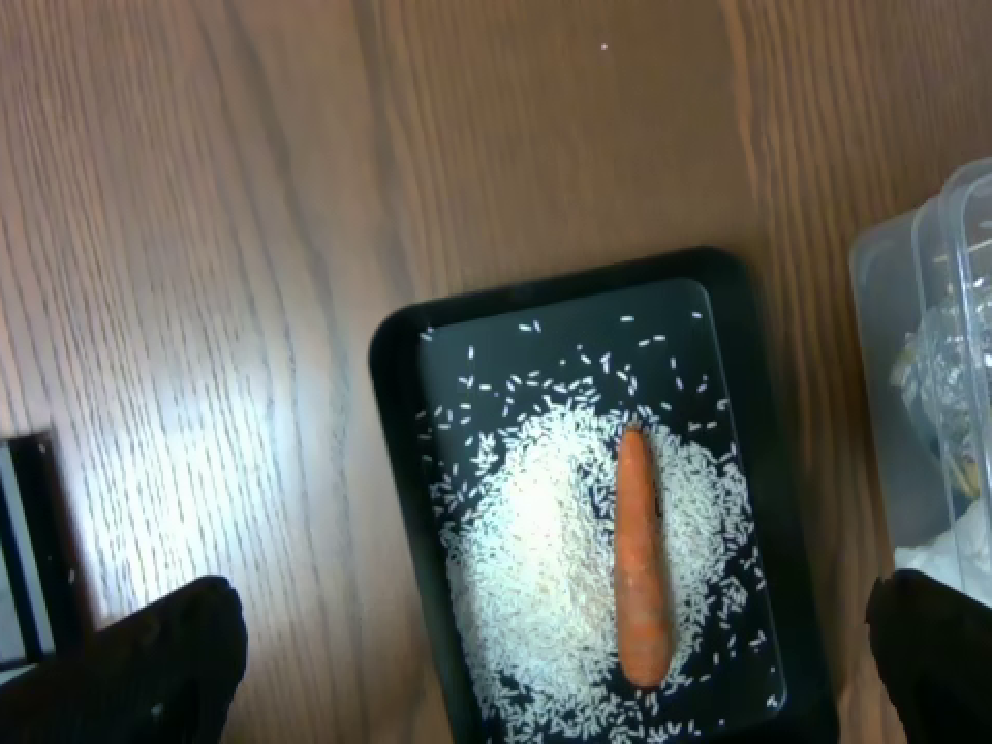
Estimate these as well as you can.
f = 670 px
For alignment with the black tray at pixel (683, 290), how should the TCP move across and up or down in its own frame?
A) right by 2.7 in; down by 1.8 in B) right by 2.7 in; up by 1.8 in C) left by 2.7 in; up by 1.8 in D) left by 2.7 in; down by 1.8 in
A
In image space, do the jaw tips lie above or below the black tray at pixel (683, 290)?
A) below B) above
A
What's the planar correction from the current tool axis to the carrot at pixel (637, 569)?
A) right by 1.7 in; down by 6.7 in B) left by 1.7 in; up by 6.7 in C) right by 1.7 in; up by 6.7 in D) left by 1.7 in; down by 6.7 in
A
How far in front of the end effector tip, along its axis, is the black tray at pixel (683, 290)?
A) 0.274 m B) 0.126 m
A
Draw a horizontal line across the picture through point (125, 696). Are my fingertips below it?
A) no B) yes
A
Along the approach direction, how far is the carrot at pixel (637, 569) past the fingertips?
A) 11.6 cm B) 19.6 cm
B
